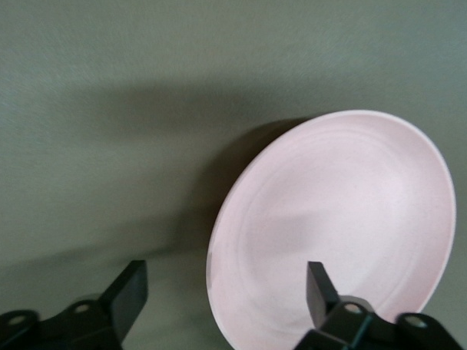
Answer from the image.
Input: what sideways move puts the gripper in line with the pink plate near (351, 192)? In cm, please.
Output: For the pink plate near (351, 192): 9.3cm to the right.
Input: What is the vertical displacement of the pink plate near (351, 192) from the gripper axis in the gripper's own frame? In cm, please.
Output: 3.8cm up.
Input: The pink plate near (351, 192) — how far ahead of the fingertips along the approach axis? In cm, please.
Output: The pink plate near (351, 192) is 7.3cm ahead.
